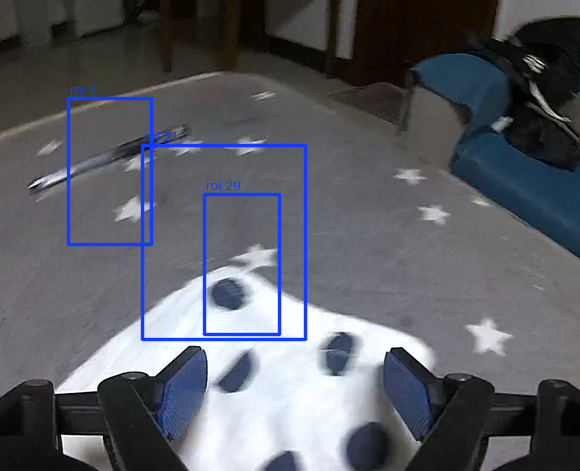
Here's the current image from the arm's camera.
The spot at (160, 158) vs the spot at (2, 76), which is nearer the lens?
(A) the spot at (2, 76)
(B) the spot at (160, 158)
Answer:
B
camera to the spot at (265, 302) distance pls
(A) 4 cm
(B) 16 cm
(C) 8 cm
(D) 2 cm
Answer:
B
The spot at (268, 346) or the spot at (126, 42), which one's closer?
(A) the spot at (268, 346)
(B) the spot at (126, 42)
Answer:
A
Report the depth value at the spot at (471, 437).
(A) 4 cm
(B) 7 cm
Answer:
B
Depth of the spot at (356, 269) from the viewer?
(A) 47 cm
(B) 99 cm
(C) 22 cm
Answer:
C
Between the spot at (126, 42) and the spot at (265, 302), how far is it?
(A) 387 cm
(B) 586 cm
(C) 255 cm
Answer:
A
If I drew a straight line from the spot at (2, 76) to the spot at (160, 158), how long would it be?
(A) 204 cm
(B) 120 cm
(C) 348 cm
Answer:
C
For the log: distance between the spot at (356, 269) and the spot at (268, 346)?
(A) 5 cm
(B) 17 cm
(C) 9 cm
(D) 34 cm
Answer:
C
